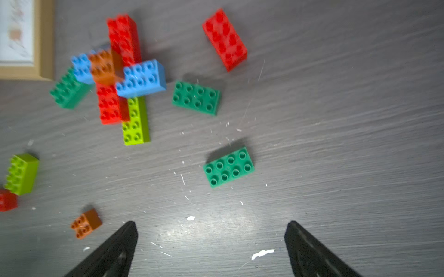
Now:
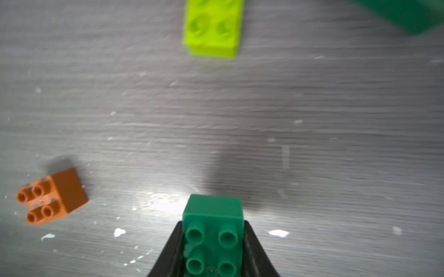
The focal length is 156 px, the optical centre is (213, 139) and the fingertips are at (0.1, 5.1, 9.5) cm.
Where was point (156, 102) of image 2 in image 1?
[124, 168]
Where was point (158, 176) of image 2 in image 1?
[131, 202]
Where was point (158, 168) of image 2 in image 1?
[130, 198]
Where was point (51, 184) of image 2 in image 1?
[84, 217]
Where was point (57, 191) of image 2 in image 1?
[87, 220]
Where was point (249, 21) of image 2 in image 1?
[152, 125]
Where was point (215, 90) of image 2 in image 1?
[146, 156]
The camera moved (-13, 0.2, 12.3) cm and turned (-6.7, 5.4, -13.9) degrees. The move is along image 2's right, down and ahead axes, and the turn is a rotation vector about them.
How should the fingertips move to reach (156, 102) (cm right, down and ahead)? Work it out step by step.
In image 1: (124, 168)
Lens distortion: small
Without the rotation = (124, 168) rotated by (6.7, -5.4, 13.9) degrees = (102, 126)
Shift in x = 102 - 156 = -54 px
Pixels from centre = 102 - 213 = -111 px
Depth = (focal length × move right - pixels from centre × move ahead) / shift = (156 × (-13) - (-111) × 12.3) / (-54) = (-2028 - (-1365.3)) / (-54) = -662.7 / (-54) = 12.3 cm
Right of the camera ≈ -4.5 cm
Down from the camera ≈ -2.7 cm
Offset = (right, down, depth) - fingertips = (-4.5, -2.7, 12.3) - (0.1, 5.1, 9.5) = (-4.6, -7.8, 2.8) cm
Would the fingertips close on that exact spot? no
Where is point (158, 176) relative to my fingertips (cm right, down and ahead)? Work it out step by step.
In image 1: (131, 202)
Lens distortion: small
Without the rotation = (131, 202) rotated by (6.7, -5.4, 13.9) degrees = (103, 161)
Shift in x = 103 - 158 = -55 px
Pixels from centre = 103 - 213 = -110 px
Depth = (focal length × move right - pixels from centre × move ahead) / shift = (156 × (-13) - (-110) × 12.3) / (-55) = (-2028 - (-1353)) / (-55) = -675 / (-55) = 12.3 cm
Right of the camera ≈ -4.4 cm
Down from the camera ≈ 2.7 cm
Offset = (right, down, depth) - fingertips = (-4.4, 2.7, 12.3) - (0.1, 5.1, 9.5) = (-4.5, -2.4, 2.8) cm
Would the fingertips close on that exact spot? no
